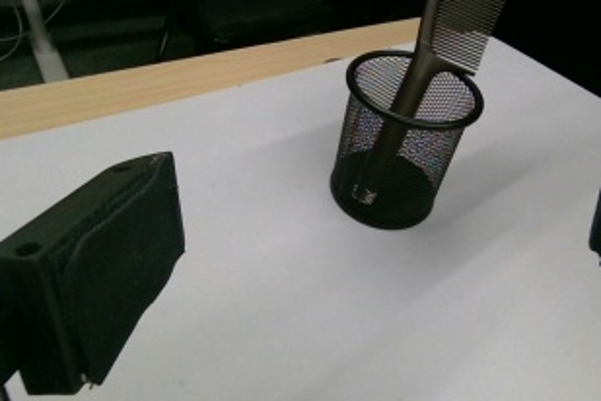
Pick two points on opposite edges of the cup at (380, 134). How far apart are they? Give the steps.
True span ~ 7.5 cm
Edge pixels: (343, 119), (449, 164)
Apparent span = sqrt((449 - 343)**2 + (164 - 119)**2) = 115 px
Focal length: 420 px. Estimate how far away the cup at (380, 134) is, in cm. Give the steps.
Distance = focal length * true span / apparent span = 420 * 7.5 / 115 = 27.4 cm
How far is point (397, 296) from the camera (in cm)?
26.8
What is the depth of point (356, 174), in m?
0.29
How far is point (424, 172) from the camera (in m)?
0.27
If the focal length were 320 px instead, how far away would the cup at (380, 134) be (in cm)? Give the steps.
Distance = focal length * true span / apparent span = 320 * 7.5 / 115 = 20.9 cm
